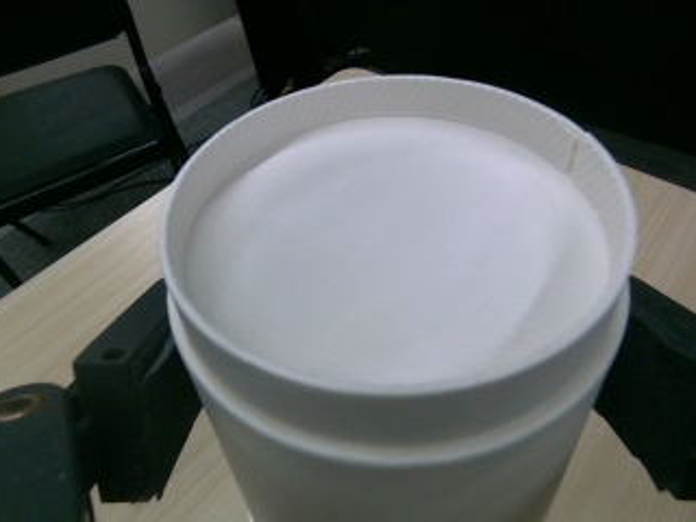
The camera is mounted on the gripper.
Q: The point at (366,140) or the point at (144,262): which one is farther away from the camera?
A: The point at (144,262).
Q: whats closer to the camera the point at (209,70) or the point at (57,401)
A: The point at (57,401).
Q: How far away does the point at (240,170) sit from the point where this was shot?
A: 8.8 cm.
